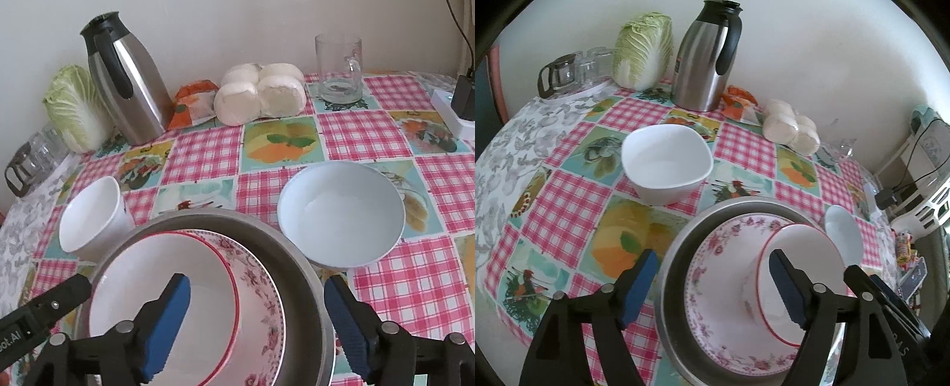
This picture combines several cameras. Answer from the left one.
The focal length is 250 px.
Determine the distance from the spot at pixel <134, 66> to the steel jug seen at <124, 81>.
2.3 in
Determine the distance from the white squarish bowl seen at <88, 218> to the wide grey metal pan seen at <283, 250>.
11.7 in
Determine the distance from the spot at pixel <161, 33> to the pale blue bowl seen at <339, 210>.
21.1 in
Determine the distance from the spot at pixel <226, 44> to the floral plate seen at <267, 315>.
21.2 in
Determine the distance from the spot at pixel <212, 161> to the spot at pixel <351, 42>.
11.6 in
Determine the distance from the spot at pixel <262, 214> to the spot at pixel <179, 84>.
17.7 in
